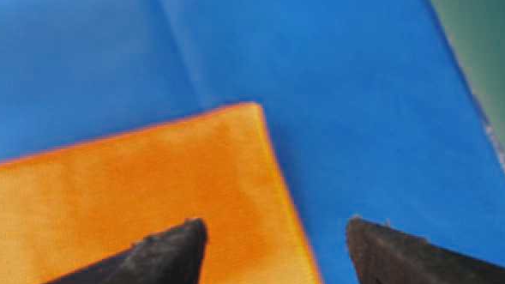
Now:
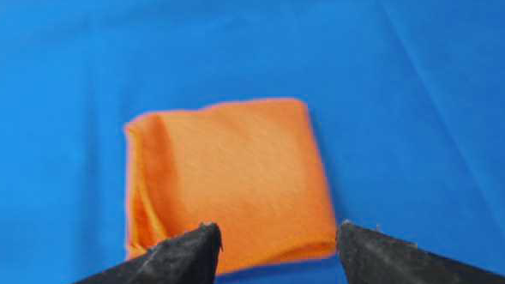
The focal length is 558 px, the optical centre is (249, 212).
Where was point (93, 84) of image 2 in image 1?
out of view
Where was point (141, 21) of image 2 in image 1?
out of view
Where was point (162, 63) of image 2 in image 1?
out of view
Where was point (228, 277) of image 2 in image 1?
out of view
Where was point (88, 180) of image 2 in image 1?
out of view
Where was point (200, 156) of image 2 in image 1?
out of view
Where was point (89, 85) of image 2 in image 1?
out of view
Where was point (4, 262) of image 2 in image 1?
out of view
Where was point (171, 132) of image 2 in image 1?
out of view
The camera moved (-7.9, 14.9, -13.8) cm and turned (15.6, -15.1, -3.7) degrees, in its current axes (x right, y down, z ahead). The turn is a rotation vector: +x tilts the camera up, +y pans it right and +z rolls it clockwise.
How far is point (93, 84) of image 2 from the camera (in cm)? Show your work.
In image 1: out of view, so can't triangulate
Depth ≈ 48.3 cm
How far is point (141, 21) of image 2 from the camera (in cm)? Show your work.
In image 1: out of view, so can't triangulate
Depth ≈ 52.9 cm
